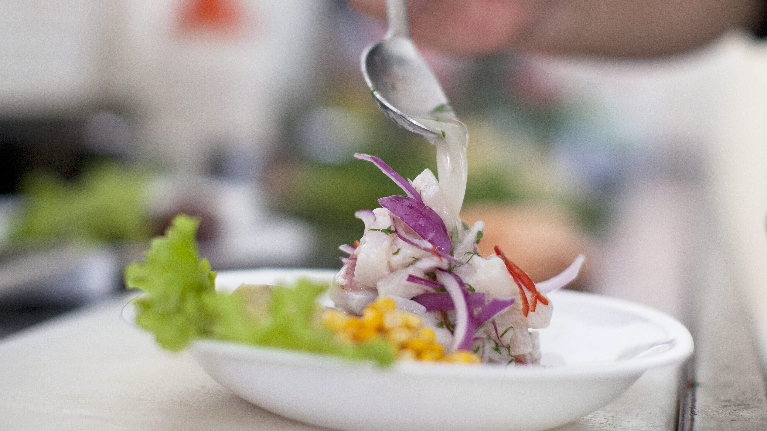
The estimated length of the shallow white dish rim at x=460, y=370 is 20.9 centimetres.
The real-world length of the ceviche at x=370, y=290 comes to approximately 18.9 centimetres.
The range from the camera to the shallow white dish rim at x=460, y=370 is 37.4 centimetres.
